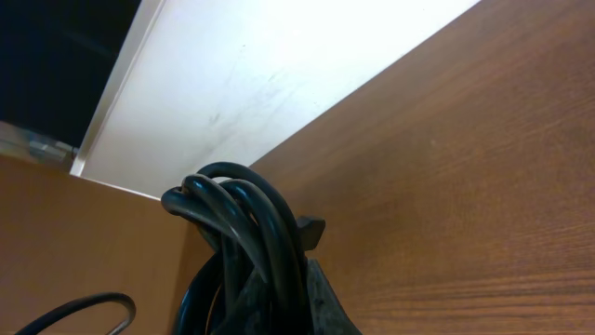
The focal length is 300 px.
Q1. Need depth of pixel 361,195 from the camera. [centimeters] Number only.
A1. 50.1

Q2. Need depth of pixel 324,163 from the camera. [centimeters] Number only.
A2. 60.5

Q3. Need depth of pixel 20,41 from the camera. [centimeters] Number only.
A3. 68.0

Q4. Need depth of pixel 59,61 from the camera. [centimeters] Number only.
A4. 72.0

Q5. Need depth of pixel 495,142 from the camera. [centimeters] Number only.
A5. 36.6

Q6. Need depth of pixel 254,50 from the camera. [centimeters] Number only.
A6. 53.6

